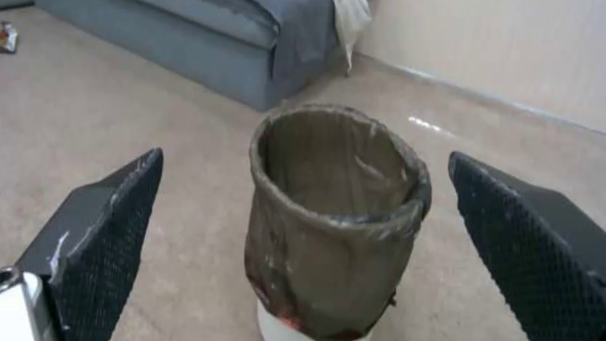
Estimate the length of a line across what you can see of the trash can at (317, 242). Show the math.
True size ≈ 22.0 cm
Edge pixels: (246, 239), (412, 246)
Size in the image = √((412 − 246)² + (246 − 239)²) = 166 px
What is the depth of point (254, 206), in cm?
50.2
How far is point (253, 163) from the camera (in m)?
0.470
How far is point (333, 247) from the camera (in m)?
0.405
